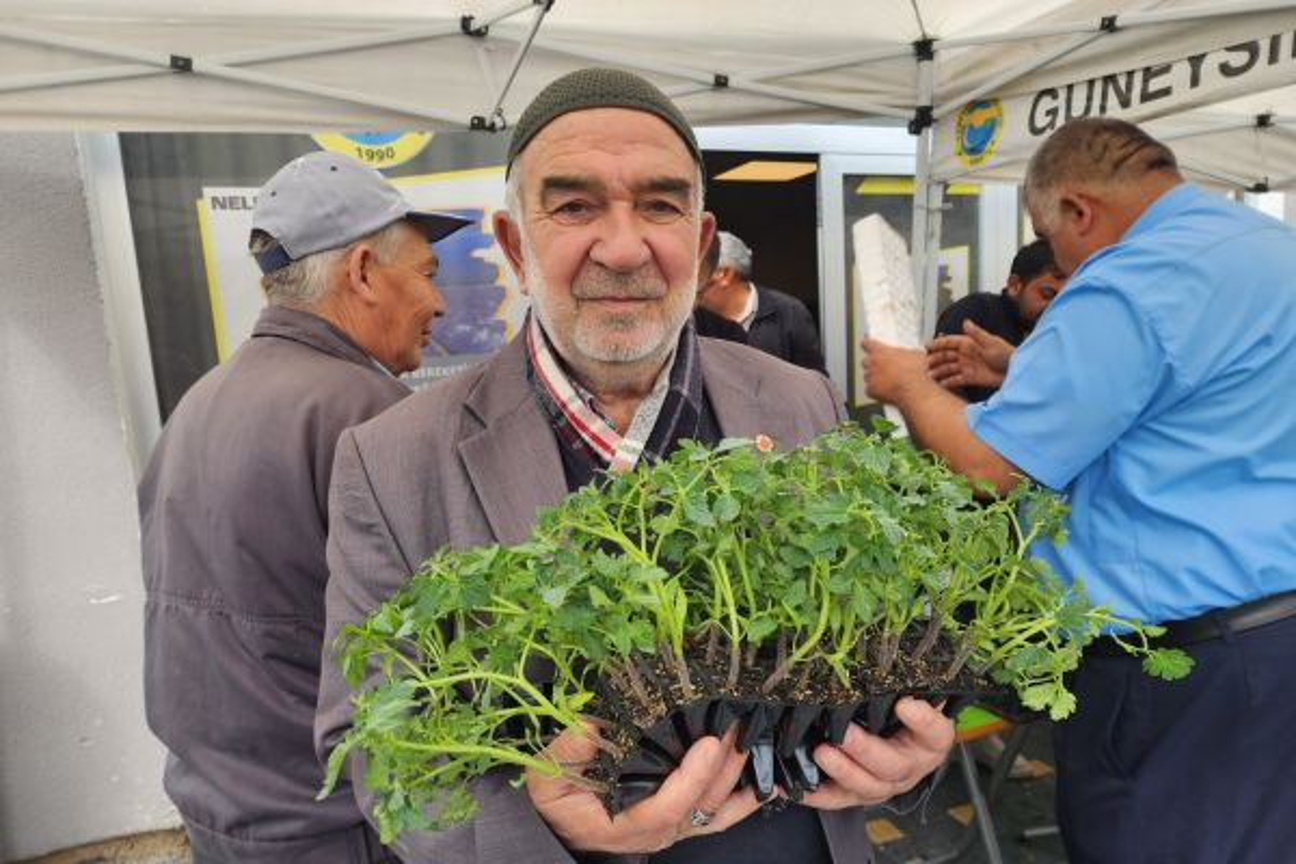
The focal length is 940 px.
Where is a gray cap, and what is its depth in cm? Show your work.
Location: (333, 208)
Opposite edges: (253, 212), (469, 221)
Apparent span = sqrt((469 - 253)^2 + (221 - 212)^2) = 216 px
True span ≈ 24.9 cm
Distance from the camera = focal length * true span / apparent span = 940 * 24.9 / 216 = 108.4 cm
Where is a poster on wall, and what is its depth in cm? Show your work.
Location: (456, 273)
Opposite edges: (206, 255), (513, 281)
Apparent span = sqrt((513 - 206)^2 + (281 - 255)^2) = 308 px
True span ≈ 71.2 cm
Distance from the camera = focal length * true span / apparent span = 940 * 71.2 / 308 = 217.3 cm
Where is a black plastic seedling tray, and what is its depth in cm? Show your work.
Location: (763, 739)
Opposite edges: (599, 770), (1001, 696)
Apparent span = sqrt((1001 - 599)^2 + (770 - 696)^2) = 409 px
True span ≈ 26.3 cm
Distance from the camera = focal length * true span / apparent span = 940 * 26.3 / 409 = 60.4 cm
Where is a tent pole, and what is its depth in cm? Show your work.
Location: (925, 199)
Opposite edges: (925, 340), (927, 44)
Apparent span = sqrt((927 - 925)^2 + (340 - 44)^2) = 296 px
True span ≈ 64.9 cm
Distance from the camera = focal length * true span / apparent span = 940 * 64.9 / 296 = 206.1 cm
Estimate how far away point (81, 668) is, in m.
1.844
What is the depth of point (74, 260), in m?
1.778
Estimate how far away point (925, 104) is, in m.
1.911
